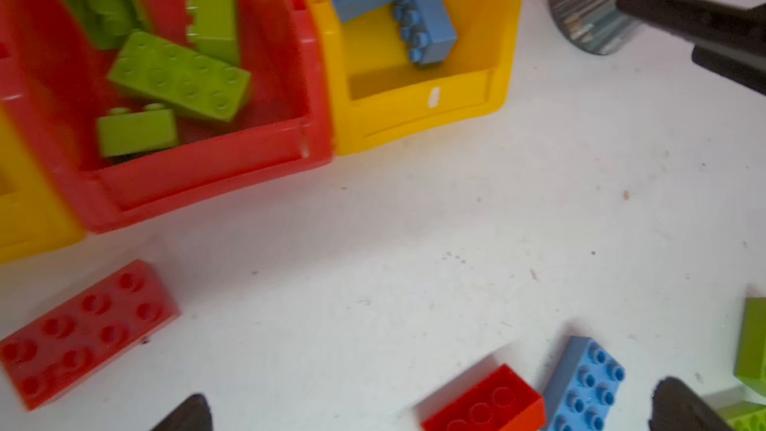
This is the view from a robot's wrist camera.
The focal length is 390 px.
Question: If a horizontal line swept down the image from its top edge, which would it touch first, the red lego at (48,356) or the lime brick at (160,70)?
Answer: The lime brick.

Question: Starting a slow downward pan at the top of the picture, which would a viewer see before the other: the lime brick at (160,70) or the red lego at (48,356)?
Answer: The lime brick.

